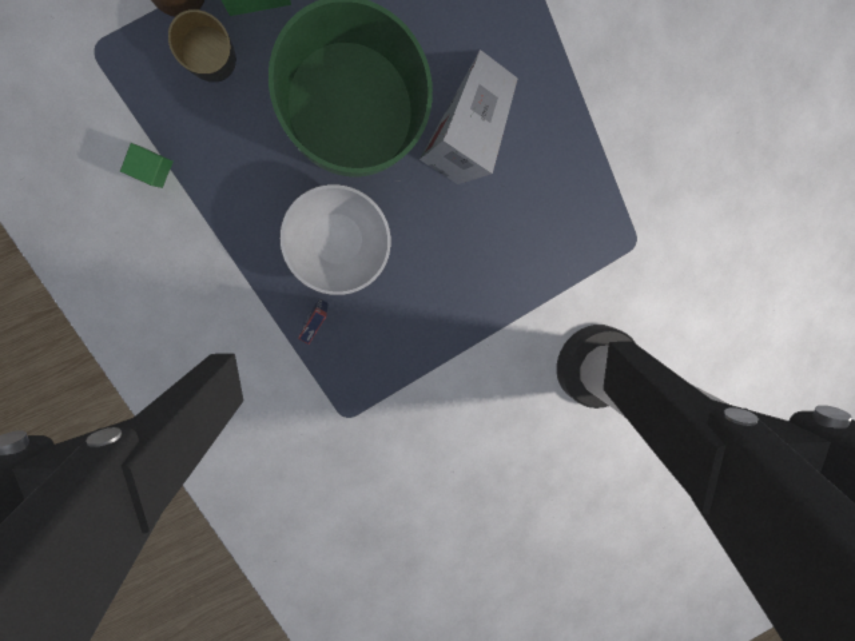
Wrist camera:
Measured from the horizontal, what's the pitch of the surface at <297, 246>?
~63 deg
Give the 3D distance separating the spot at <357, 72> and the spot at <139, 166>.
~8 inches
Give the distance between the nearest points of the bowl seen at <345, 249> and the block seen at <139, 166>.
~4 inches
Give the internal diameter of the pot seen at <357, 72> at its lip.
~4 inches
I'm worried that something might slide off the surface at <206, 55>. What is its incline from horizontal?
~0 deg
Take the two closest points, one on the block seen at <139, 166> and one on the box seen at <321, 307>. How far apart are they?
~6 inches
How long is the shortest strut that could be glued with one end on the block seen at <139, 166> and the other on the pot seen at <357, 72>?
~4 inches
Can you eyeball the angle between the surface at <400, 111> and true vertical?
~90 deg
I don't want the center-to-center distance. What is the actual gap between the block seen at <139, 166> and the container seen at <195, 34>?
~3 inches
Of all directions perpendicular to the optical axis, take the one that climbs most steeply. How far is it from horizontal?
~17 deg
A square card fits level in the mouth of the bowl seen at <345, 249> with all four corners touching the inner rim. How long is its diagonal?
~3 inches
